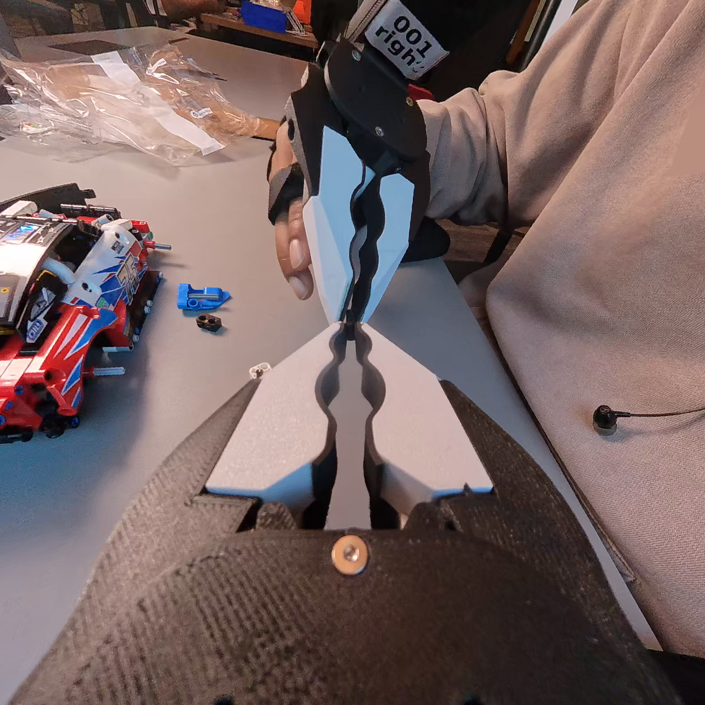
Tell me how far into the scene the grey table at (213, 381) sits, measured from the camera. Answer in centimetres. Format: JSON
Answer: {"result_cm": 21.2}
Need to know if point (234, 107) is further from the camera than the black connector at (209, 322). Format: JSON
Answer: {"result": true}
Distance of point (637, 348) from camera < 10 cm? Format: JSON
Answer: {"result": false}
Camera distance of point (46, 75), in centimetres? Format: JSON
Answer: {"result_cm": 39.3}
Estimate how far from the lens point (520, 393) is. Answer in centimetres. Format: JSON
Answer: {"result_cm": 25.8}
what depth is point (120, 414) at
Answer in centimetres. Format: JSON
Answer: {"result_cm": 18.5}
